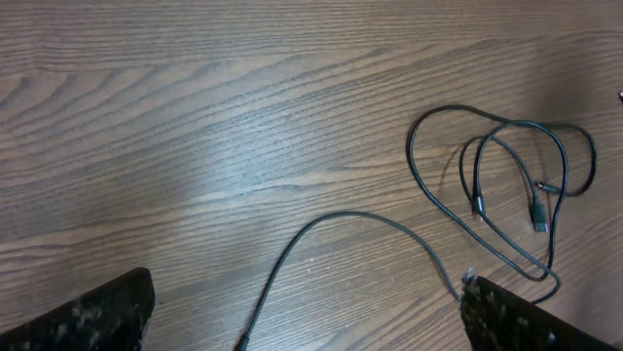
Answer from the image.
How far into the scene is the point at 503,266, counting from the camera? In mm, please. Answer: That's 401 millimeters.
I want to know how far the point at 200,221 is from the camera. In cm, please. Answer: Around 28.3 centimeters.
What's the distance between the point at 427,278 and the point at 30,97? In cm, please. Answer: 41.3 centimeters or so.
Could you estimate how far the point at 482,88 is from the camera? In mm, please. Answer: It's about 403 millimeters away.
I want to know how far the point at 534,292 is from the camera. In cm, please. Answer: Looks like 41.8 centimeters.
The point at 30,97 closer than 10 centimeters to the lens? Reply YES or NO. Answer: NO.
